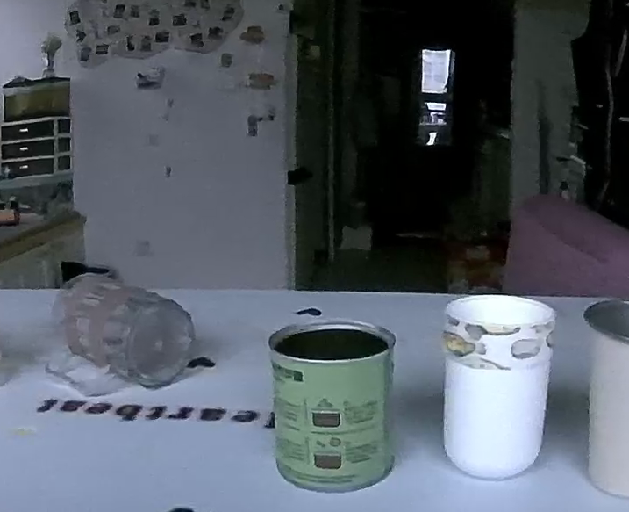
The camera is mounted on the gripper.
Check whether the distance from the camera to the green tin is below 0.69 meters. Yes or no?
Yes
Where in the image do you see a white cup, and how far from the camera (in meters)?
(x=496, y=398), 0.34 meters
depth from camera for the mug seen at (x=125, y=334)
0.49 meters
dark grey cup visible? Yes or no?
No
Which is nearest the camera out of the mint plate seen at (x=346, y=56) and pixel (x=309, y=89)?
No mint plate in view
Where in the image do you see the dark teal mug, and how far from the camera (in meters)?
Not in this picture
If I'm looking through this camera, how far away is pixel (x=10, y=392)?
0.51 meters
